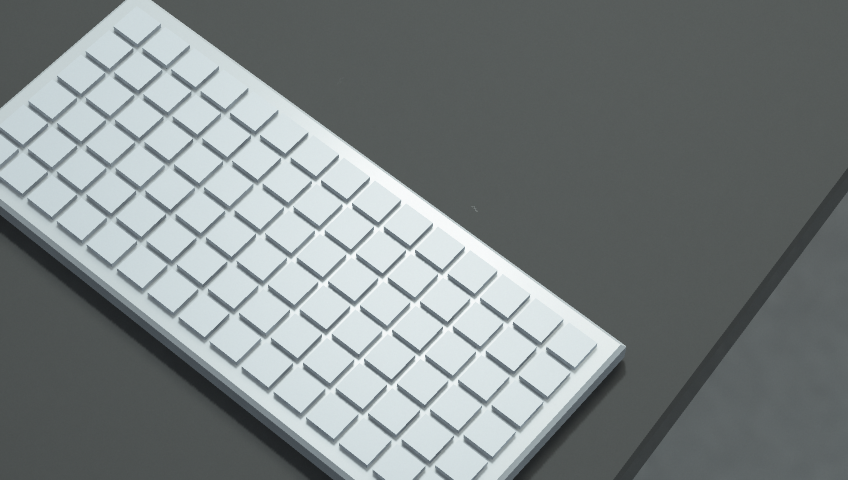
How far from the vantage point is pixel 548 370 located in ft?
3.21

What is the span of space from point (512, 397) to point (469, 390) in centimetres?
1.9

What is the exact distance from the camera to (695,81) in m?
1.08

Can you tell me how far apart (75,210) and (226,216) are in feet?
0.23

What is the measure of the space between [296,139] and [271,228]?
50 millimetres

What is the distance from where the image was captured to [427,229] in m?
1.02

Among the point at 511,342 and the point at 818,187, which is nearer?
the point at 511,342

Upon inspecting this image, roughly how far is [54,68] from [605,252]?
27.5 cm

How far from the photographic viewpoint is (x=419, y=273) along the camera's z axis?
1.00 m

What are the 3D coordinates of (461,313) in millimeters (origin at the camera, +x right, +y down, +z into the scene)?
(17, 33, 995)

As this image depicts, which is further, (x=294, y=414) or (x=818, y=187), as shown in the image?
(x=818, y=187)

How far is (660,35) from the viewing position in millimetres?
1093

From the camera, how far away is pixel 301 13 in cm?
109.7

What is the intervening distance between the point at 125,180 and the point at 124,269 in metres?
0.05

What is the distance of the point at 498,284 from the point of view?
1000mm

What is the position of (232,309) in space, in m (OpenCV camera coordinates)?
(-0.085, 0.031, 0.993)

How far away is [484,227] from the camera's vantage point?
1035 mm

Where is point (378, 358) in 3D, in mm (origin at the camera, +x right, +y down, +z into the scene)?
(-20, 52, 980)

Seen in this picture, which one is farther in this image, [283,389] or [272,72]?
[272,72]

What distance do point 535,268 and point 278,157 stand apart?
12.9 centimetres

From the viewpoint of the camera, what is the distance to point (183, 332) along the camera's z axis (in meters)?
0.99
